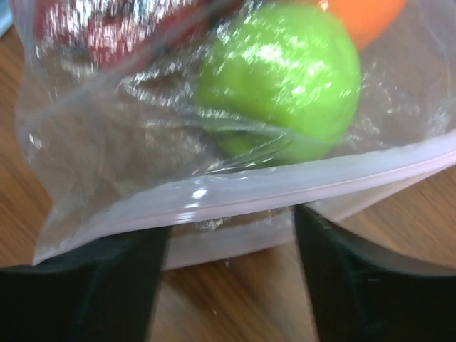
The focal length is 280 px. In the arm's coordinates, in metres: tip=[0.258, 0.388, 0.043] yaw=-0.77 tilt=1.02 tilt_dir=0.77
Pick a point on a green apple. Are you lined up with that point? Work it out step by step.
Green apple: pixel (281, 75)
Spot straight below the gripper: (231, 209)
Gap right in the image ≈ 0.022 m
Gap up in the image ≈ 0.059 m
Image right, in the arm's axes = (cos(yaw), sin(yaw)) = (cos(-0.77), sin(-0.77)) = (0.718, -0.696)
Image up, in the arm's axes = (-sin(yaw), cos(yaw)) = (0.696, 0.718)
Move = gap right × image right + gap up × image up = 0.022 × (0.718, -0.696) + 0.059 × (0.696, 0.718) = (0.057, 0.027) m
New position = tip + move = (0.258, 0.388) + (0.057, 0.027) = (0.315, 0.415) m
Distance to move = √(0.057² + 0.027²) = 0.063 m
Lined up (within 0.02 m)? 0.063 ≥ 0.02, so no
